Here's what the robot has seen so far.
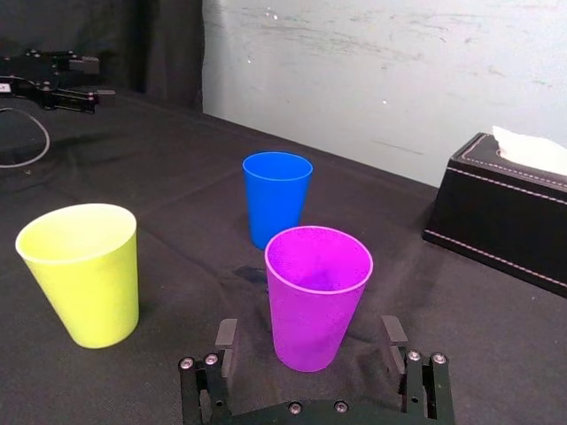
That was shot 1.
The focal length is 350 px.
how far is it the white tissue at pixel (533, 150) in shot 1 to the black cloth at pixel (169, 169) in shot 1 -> approximately 0.424 m
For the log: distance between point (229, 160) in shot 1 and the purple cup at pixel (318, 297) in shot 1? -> approximately 0.377 m
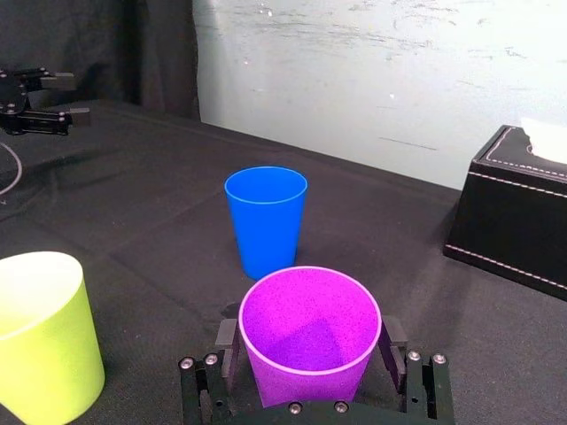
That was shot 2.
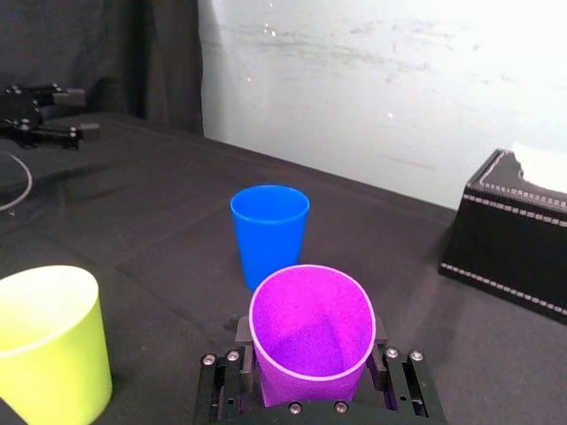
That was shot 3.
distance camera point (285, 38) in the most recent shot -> approximately 0.800 m
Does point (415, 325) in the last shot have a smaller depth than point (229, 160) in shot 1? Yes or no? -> yes
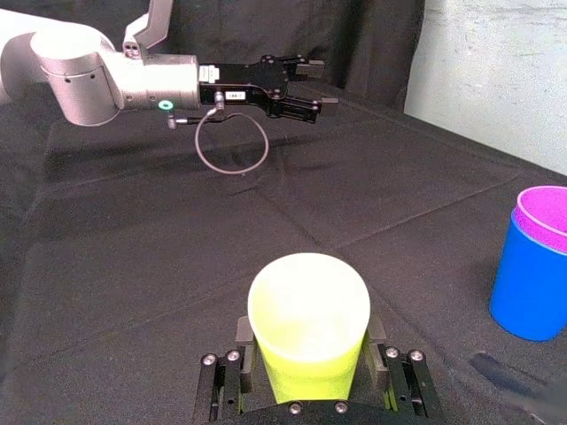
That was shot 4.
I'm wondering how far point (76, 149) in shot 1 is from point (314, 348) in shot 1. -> approximately 0.482 m
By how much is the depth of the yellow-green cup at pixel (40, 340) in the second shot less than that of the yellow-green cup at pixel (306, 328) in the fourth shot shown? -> 0.035 m
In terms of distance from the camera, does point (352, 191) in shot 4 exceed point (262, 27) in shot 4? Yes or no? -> no
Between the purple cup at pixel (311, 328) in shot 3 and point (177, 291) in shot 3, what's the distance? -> approximately 0.159 m
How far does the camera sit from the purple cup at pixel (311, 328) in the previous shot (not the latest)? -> approximately 0.190 m
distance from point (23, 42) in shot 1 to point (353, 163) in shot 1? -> approximately 0.731 m
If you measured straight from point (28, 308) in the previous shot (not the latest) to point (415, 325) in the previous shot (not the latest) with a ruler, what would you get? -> approximately 0.265 m
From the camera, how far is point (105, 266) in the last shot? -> approximately 0.313 m
